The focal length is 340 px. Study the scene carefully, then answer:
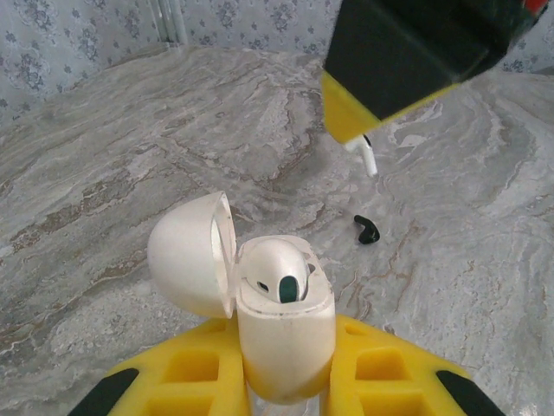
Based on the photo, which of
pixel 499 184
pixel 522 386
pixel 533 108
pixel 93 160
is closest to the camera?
pixel 522 386

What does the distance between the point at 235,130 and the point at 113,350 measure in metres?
0.268

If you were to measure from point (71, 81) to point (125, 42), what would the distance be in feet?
0.474

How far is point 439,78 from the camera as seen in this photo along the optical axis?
125mm

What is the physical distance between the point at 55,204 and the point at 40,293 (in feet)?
0.345

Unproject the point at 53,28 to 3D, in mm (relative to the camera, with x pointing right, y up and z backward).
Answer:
(-339, 268, -499)

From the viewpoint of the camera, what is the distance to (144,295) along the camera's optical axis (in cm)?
24.5

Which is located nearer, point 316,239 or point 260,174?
point 316,239

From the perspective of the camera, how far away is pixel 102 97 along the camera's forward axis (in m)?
0.487

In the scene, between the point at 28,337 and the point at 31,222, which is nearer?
the point at 28,337

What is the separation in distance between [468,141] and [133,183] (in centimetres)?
35.7

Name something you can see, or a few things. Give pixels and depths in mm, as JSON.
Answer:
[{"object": "short curved black earbud", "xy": [367, 229], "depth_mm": 270}]

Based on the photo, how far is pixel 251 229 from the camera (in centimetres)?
28.7

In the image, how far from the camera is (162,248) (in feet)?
0.220

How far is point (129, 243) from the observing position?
28.1 cm

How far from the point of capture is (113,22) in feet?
1.957

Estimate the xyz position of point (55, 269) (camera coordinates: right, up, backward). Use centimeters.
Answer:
(-17.7, -4.8, -26.4)

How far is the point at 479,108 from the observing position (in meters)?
0.419
